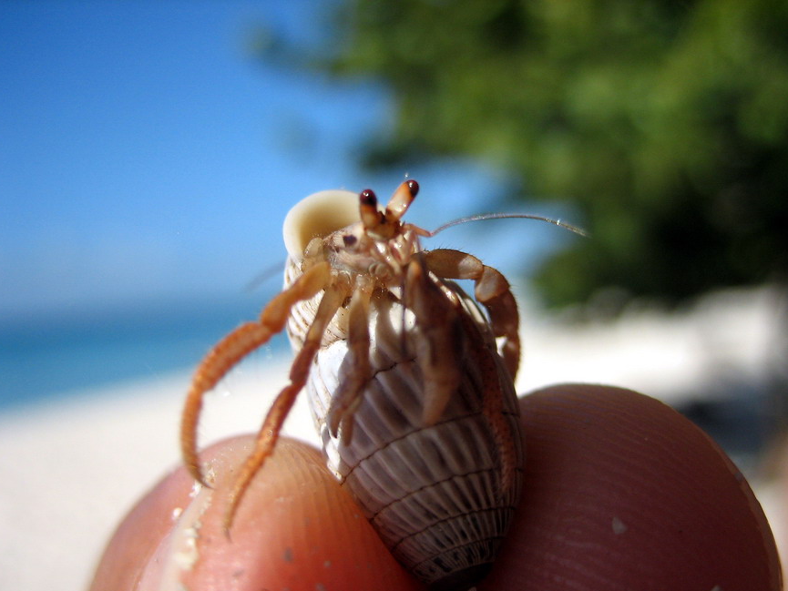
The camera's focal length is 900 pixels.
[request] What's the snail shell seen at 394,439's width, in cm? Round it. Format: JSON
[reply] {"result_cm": 1}
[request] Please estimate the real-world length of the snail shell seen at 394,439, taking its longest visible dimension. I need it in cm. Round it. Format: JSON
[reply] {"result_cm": 2}
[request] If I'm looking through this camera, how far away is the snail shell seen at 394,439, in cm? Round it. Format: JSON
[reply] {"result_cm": 5}
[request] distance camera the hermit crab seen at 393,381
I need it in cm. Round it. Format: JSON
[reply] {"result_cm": 5}
